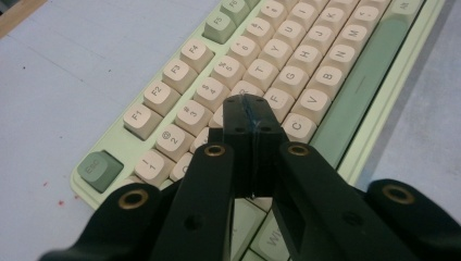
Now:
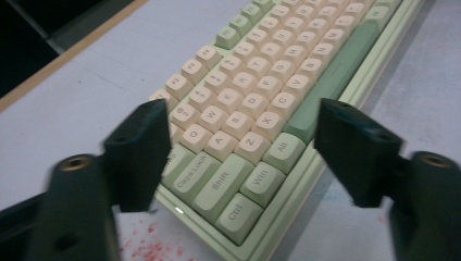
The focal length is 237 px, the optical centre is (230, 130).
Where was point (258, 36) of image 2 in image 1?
[259, 28]
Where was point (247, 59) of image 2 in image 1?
[247, 62]
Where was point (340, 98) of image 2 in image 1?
[365, 123]
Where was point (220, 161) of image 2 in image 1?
hidden
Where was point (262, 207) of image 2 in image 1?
out of view
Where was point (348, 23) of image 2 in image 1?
[371, 17]
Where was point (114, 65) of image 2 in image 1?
[69, 47]
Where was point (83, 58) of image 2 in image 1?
[24, 32]
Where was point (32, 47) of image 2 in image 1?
out of view
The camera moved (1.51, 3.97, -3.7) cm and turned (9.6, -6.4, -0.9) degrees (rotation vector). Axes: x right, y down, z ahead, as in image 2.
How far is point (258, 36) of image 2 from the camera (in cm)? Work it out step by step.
Match in image 1: (259, 28)
Lens distortion: small
Without the rotation = (259, 28) rotated by (-9.6, 6.4, 0.9) degrees = (285, 71)
Parallax in y = 71 − 36 = 35 px
Pixels from centre = 71 − 130 = -59 px
Depth = (focal length × move down − pixels from centre × move ahead) / parallax = (237 × 3.97 − (-59) × (-3.7)) / 35 = (940.89 − 218.3) / 35 = 722.59 / 35 = 20.6 cm
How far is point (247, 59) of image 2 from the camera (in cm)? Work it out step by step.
Match in image 1: (247, 62)
Lens distortion: small
Without the rotation = (247, 62) rotated by (-9.6, 6.4, 0.9) degrees = (274, 103)
Parallax in y = 103 − 59 = 44 px
Pixels from centre = 103 − 130 = -27 px
Depth = (focal length × move down − pixels from centre × move ahead) / parallax = (237 × 3.97 − (-27) × (-3.7)) / 44 = (940.89 − 99.9) / 44 = 840.99 / 44 = 19.1 cm
